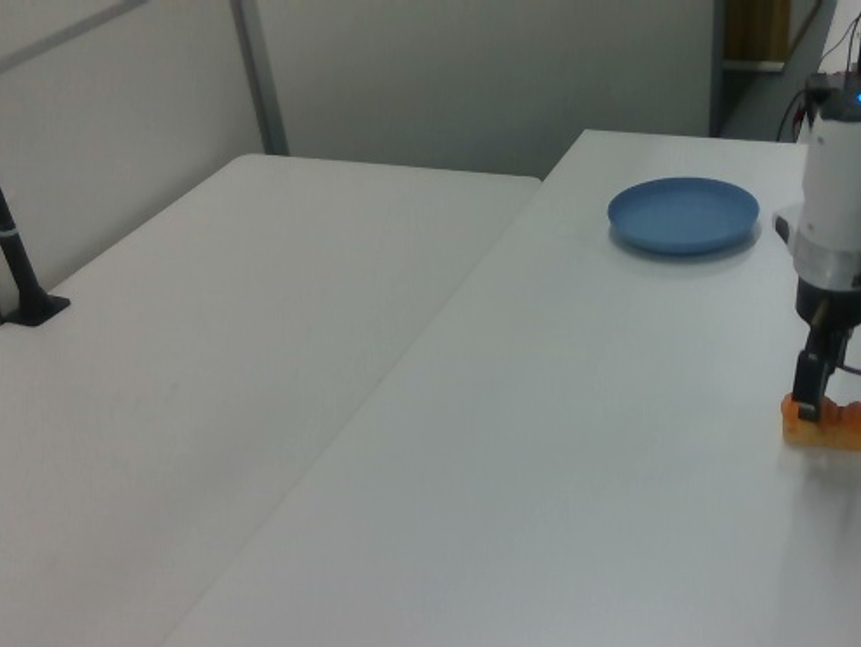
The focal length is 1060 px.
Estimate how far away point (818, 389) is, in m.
1.061
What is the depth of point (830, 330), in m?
1.050
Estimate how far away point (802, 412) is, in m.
1.113
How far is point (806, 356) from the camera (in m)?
1.049
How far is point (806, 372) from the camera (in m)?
1.058
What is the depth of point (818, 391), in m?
1.062
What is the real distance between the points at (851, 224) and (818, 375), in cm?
16.3
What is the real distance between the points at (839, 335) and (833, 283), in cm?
9.2
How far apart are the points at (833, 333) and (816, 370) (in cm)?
4.1
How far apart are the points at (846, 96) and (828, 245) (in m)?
0.132
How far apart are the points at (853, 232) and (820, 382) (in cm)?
16.2
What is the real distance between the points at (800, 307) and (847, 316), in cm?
4.8
